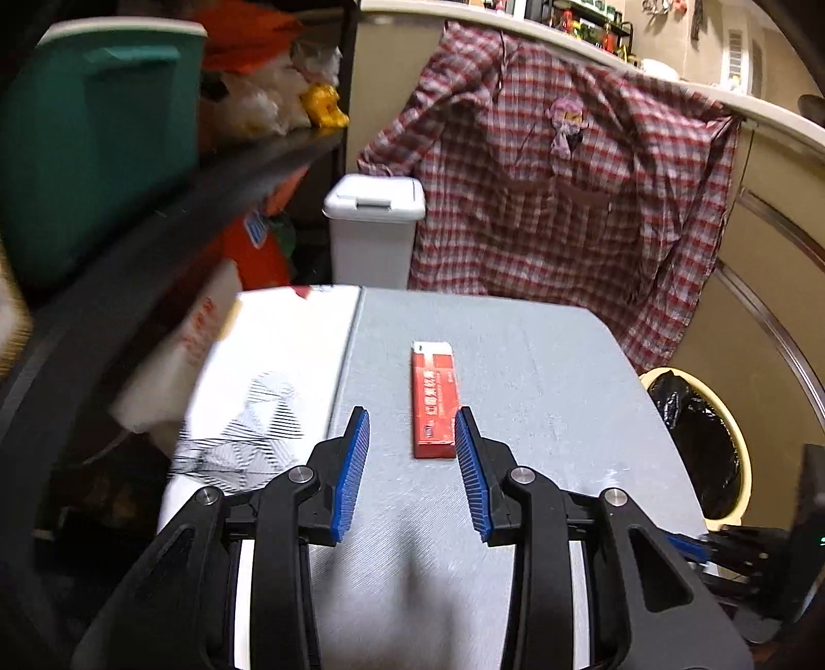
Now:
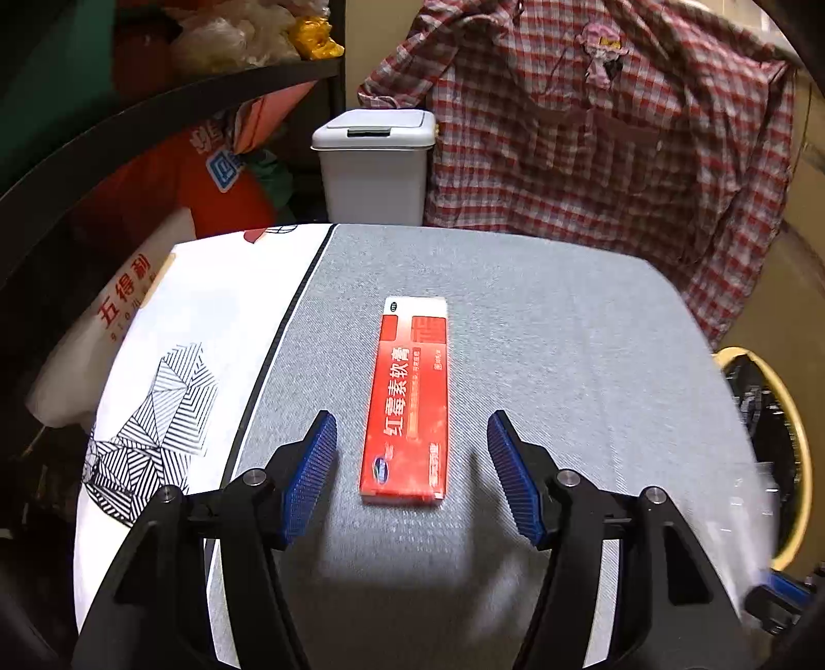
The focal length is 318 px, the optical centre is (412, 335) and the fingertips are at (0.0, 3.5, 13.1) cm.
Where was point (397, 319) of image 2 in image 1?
[423, 355]
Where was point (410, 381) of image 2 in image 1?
[436, 389]
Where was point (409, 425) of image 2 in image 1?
[439, 415]
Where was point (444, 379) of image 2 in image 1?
[455, 388]
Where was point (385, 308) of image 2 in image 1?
[415, 349]
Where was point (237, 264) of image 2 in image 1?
[295, 315]
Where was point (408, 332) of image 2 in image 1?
[431, 362]
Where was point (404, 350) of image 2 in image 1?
[431, 372]
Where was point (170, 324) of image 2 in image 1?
[252, 355]
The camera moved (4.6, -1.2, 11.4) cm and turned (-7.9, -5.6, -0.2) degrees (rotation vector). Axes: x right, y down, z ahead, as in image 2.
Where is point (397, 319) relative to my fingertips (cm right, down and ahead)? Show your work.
Same point in image 1: (423, 355)
Lens distortion: small
Without the rotation = (423, 355) rotated by (7.9, 5.6, 0.2) degrees = (454, 311)
Shift in x = 454 - 397 = 57 px
Pixels from centre = 454 - 412 = 42 px
Depth = (focal length * move right - pixels from centre * move ahead) / shift = (318 * 4.6 - 42 * 11.4) / 57 = (1462.8 - 478.8) / 57 = 984 / 57 = 17.3 cm
Right of the camera = (x - centre x) * depth / focal length = (397 - 412) * 17.3 / 318 = -0.8 cm
Down from the camera = (y - centre y) * depth / focal length = (319 - 335) * 17.3 / 318 = -0.9 cm
Offset = (right, down, depth) - fingertips = (-0.8, -0.9, 17.3) - (0.0, 3.5, 13.1) = (-0.8, -4.4, 4.2) cm
Is that point where the fingertips would close? no
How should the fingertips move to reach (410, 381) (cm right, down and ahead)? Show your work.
Same point in image 1: (436, 389)
Lens distortion: small
Without the rotation = (436, 389) rotated by (7.9, 5.6, 0.2) degrees = (467, 345)
Shift in x = 467 - 410 = 57 px
Pixels from centre = 467 - 412 = 55 px
Depth = (focal length * move right - pixels from centre * move ahead) / shift = (318 * 4.6 - 55 * 11.4) / 57 = (1462.8 - 627) / 57 = 835.8 / 57 = 14.7 cm
Right of the camera = (x - centre x) * depth / focal length = (410 - 412) * 14.7 / 318 = -0.1 cm
Down from the camera = (y - centre y) * depth / focal length = (381 - 335) * 14.7 / 318 = 2.1 cm
Offset = (right, down, depth) - fingertips = (-0.1, 2.1, 14.7) - (0.0, 3.5, 13.1) = (-0.1, -1.4, 1.6) cm
Is that point where the fingertips would close? no
